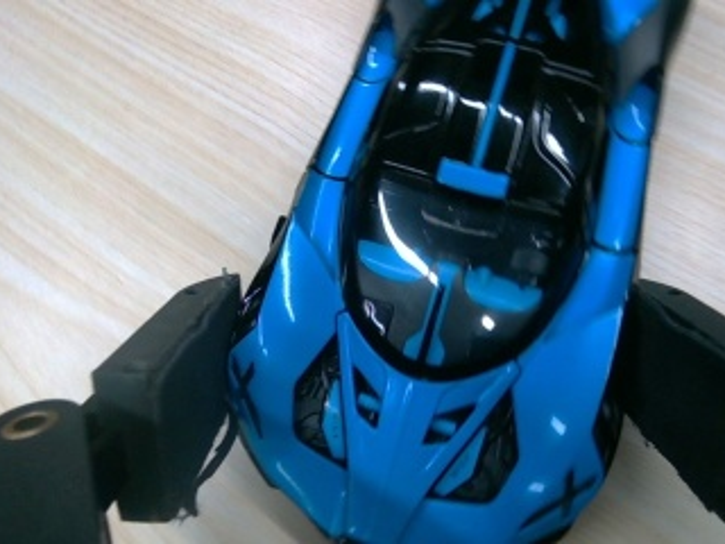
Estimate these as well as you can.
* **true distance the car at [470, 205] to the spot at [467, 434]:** 4 cm.
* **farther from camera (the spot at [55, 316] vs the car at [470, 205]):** The spot at [55, 316].
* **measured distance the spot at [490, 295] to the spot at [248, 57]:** 10 cm.
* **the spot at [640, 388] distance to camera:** 8 cm.
